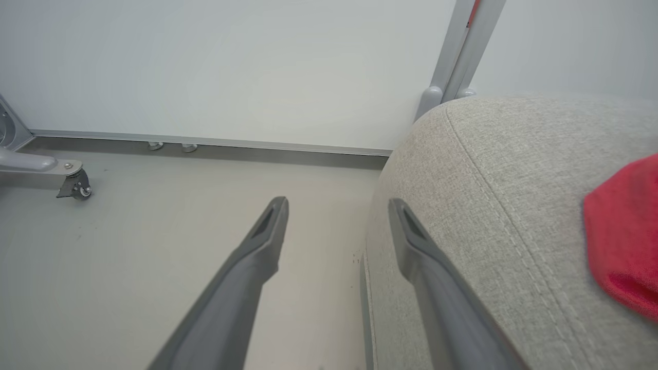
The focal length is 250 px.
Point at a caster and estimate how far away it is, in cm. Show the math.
Location: (76, 188)
Edges: (73, 197), (76, 171)
Size in pixels = √((76 - 73)² + (197 - 171)²) = 26 px
Real size ≈ 5.4 cm
Distance = focal length × real size / size in pixels = 250 × 5.4 / 26 = 51.9 cm
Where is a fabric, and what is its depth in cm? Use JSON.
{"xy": [499, 162], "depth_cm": 17.0}
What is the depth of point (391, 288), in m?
0.221
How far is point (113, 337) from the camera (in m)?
0.367
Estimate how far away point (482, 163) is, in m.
0.177
